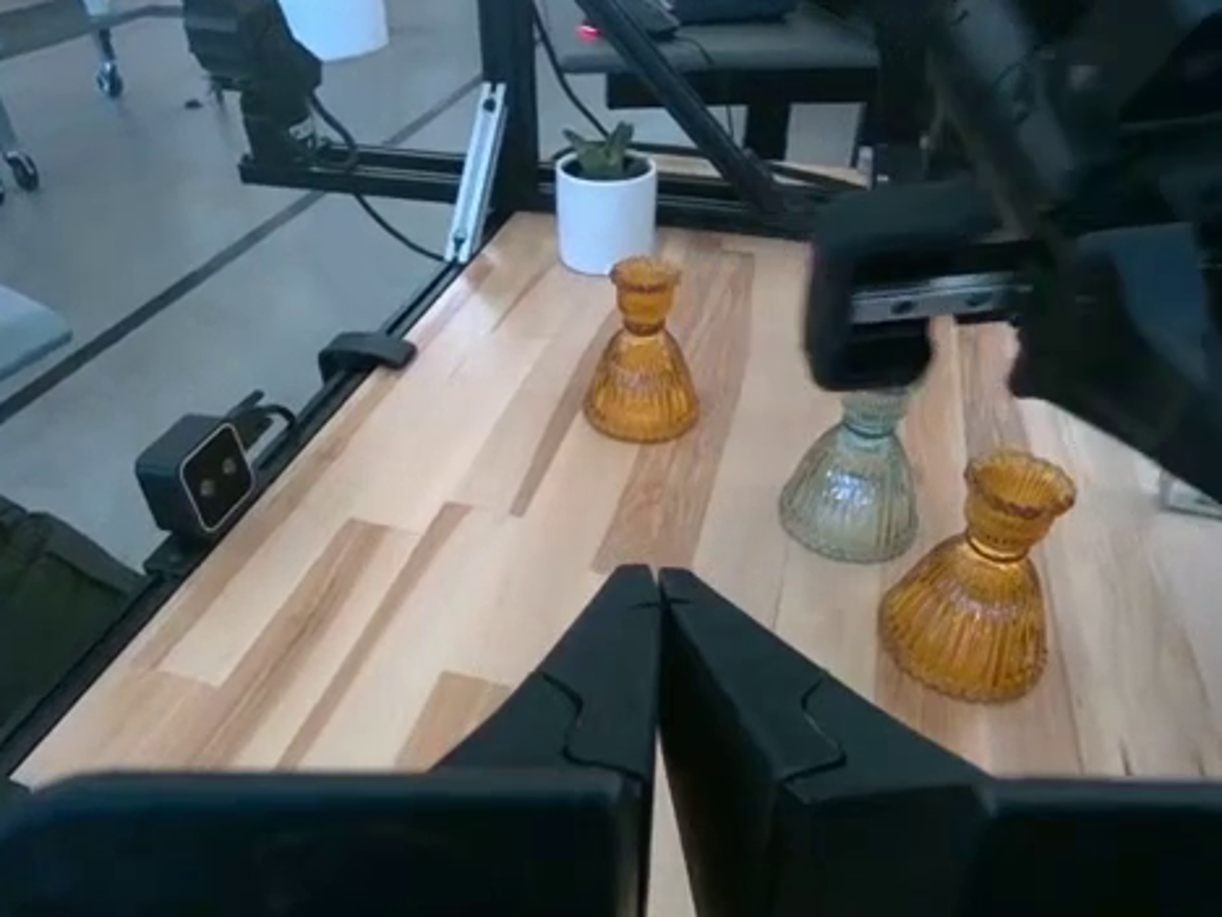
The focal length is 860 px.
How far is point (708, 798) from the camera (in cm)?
7.6
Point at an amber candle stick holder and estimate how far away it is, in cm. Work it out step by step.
Location: (959, 620)
Opposite edges: (952, 695), (995, 453)
Span in the image = sqrt((995 - 952)**2 + (695 - 453)**2) = 246 px
Physical span ~ 9.9 cm
Distance = focal length * physical span / span in the image = 860 * 9.9 / 246 = 34.6 cm
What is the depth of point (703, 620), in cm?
8.6
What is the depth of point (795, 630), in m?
0.37
